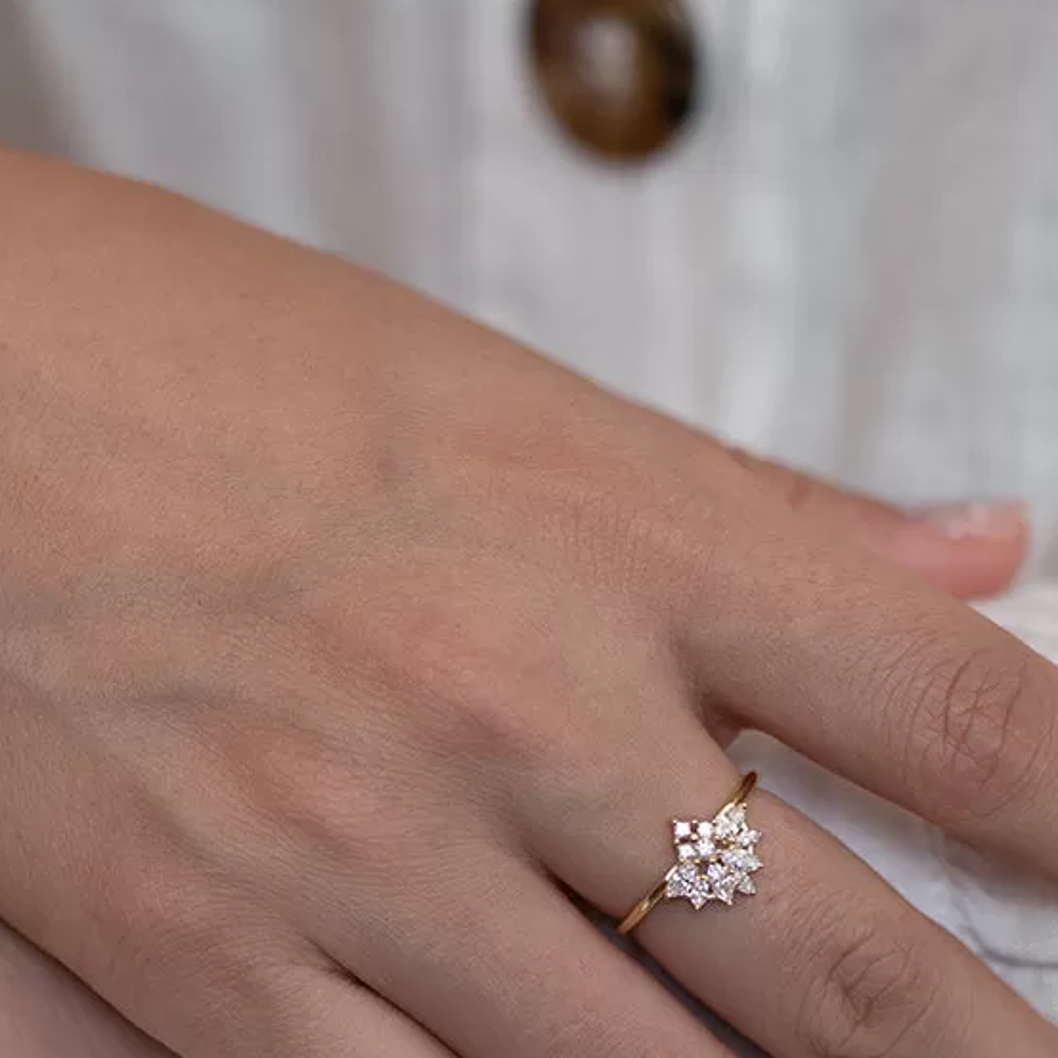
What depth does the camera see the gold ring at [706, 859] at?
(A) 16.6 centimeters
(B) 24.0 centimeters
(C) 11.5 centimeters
B

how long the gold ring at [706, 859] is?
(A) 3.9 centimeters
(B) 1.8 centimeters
B

